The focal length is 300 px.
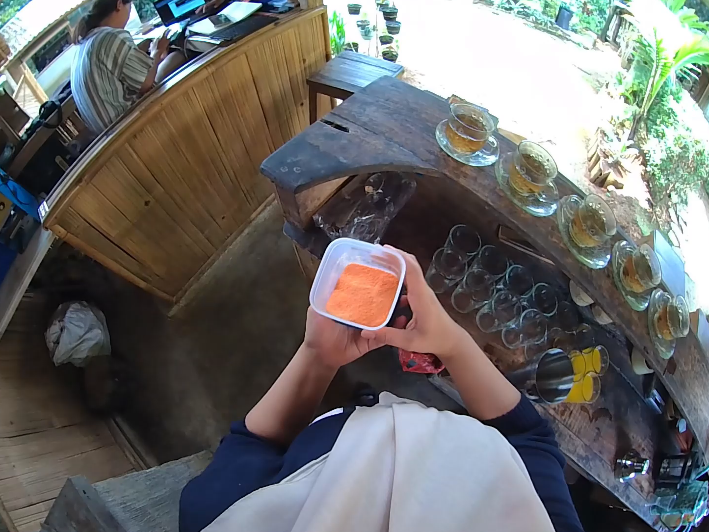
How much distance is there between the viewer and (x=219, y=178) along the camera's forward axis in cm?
111.3

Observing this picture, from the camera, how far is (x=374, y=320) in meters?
0.339

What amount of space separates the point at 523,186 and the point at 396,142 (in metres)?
0.234

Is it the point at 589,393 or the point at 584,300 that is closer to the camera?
the point at 589,393

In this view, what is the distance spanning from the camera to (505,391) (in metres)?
0.322

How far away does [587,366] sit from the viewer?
415 millimetres

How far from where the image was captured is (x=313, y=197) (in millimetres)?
523

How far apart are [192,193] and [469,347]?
110.4 centimetres

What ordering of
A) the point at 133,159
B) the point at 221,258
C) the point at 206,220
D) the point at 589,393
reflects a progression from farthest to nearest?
the point at 221,258 → the point at 206,220 → the point at 133,159 → the point at 589,393

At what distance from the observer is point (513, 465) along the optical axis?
0.630 ft

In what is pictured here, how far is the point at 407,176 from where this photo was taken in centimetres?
64.0

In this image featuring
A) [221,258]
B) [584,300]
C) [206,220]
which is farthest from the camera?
[221,258]

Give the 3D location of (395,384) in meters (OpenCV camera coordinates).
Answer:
(0.188, 0.525, 1.261)

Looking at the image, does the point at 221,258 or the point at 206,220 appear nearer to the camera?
the point at 206,220

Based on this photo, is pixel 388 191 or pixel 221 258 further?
pixel 221 258

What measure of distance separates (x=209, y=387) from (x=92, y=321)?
773mm

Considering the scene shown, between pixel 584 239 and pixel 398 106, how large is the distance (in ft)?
1.414

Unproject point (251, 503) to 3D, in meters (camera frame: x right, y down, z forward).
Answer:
(-0.074, 0.177, 0.162)

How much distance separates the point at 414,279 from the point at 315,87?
103.5cm

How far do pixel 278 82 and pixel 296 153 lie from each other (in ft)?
2.749

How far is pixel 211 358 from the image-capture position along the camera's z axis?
1.290 meters

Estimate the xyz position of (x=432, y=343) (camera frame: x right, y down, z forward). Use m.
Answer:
(0.089, 0.087, 0.325)

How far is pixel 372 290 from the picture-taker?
1.192 feet
